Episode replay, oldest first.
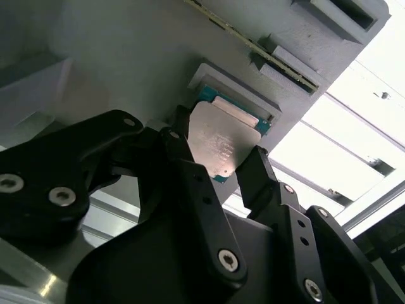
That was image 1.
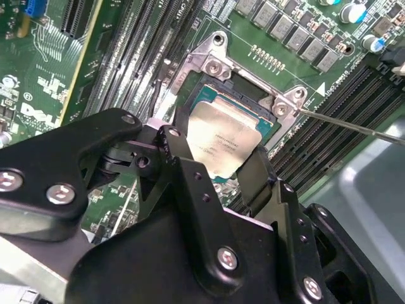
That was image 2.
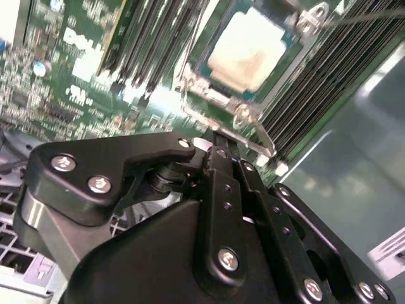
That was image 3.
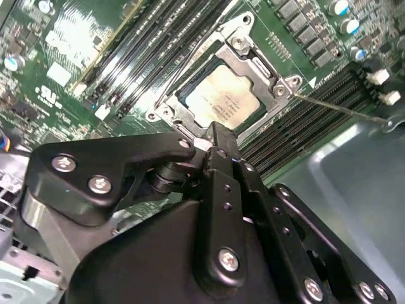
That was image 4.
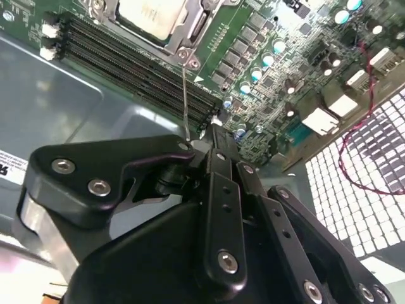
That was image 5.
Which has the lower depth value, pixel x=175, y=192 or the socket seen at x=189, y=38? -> pixel x=175, y=192
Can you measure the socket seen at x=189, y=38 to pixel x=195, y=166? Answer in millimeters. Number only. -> 119
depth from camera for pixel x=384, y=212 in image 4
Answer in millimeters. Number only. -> 148
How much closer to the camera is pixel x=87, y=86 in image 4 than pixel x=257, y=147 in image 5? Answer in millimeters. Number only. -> 91
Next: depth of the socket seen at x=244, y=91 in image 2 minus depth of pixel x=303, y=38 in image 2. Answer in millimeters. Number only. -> 20
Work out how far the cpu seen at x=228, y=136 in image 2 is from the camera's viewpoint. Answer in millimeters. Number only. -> 142
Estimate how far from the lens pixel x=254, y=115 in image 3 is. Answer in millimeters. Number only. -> 200
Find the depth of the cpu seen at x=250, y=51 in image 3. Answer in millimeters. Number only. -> 170
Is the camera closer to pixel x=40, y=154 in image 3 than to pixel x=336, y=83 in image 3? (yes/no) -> yes
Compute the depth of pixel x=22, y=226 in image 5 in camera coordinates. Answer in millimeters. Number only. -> 75
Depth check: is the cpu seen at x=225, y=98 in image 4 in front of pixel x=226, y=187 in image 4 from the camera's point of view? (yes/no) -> no
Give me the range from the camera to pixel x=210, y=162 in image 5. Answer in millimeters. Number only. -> 110
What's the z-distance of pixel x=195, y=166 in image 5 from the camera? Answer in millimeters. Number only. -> 111
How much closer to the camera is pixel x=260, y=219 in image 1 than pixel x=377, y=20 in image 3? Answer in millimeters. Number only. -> 56
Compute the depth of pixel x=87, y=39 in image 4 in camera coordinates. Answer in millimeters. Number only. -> 164
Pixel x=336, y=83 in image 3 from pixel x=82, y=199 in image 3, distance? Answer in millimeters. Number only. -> 194
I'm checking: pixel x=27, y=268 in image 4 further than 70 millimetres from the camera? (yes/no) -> yes
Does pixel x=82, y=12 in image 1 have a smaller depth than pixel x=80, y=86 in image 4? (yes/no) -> yes
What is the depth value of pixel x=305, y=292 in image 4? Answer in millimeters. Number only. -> 63
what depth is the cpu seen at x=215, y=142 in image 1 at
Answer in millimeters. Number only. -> 148
